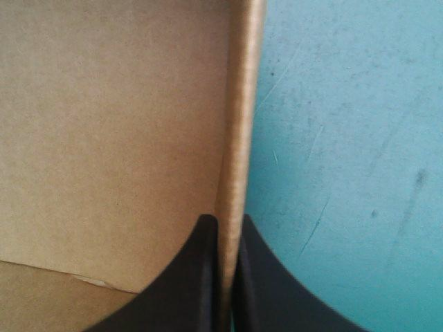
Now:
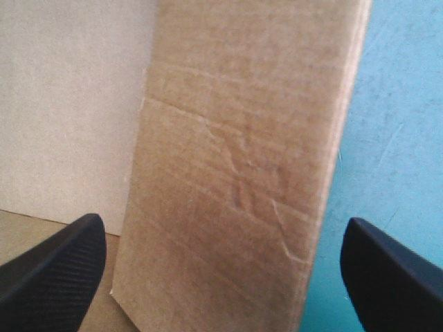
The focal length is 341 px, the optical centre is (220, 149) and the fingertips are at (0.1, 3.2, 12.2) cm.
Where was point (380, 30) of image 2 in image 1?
[295, 50]
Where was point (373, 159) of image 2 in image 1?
[303, 157]
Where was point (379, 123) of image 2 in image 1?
[304, 127]
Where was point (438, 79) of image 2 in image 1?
[346, 87]
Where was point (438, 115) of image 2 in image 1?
[350, 116]
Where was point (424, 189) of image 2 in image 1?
[348, 178]
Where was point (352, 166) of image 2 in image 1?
[287, 165]
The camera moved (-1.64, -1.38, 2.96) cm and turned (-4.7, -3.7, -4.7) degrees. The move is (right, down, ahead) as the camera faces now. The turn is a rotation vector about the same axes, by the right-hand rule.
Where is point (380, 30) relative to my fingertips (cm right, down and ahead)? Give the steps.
Same point in image 1: (295, 50)
Lens distortion: small
Corrected for the turn = (295, 50) rotated by (4.7, 3.7, 4.7) degrees = (330, 25)
Parallax in x = 330 - 380 = -50 px
Pixels from centre = 330 - 220 = 110 px
Depth = (focal length * move right - pixels from centre * move ahead) / parallax = (341 * (-1.64) - 110 * 2.96) / (-50) = (-559.24 - 325.6) / (-50) = -884.84 / (-50) = 17.7 cm
Right of the camera = (x - centre x) * depth / focal length = (380 - 220) * 17.7 / 341 = 8.3 cm
Down from the camera = (y - centre y) * depth / focal length = (30 - 149) * 17.7 / 341 = -6.2 cm
From the fingertips = (right, down, depth) - fingertips = (8.3, -6.2, 17.7) - (0.1, 3.2, 12.2) = (8.2, -9.4, 5.5) cm
Is that point where the fingertips would close? no
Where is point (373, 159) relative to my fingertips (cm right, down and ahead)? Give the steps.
Same point in image 1: (303, 157)
Lens distortion: small
Corrected for the turn = (303, 157) rotated by (4.7, 3.7, 4.7) degrees = (327, 137)
Parallax in x = 327 - 373 = -46 px
Pixels from centre = 327 - 220 = 107 px
Depth = (focal length * move right - pixels from centre * move ahead) / parallax = (341 * (-1.64) - 107 * 2.96) / (-46) = (-559.24 - 316.72) / (-46) = -875.96 / (-46) = 19.0 cm
Right of the camera = (x - centre x) * depth / focal length = (373 - 220) * 19.0 / 341 = 8.5 cm
Down from the camera = (y - centre y) * depth / focal length = (159 - 149) * 19.0 / 341 = 0.6 cm
From the fingertips = (right, down, depth) - fingertips = (8.5, 0.6, 19.0) - (0.1, 3.2, 12.2) = (8.4, -2.6, 6.8) cm
Is that point where the fingertips would close? no
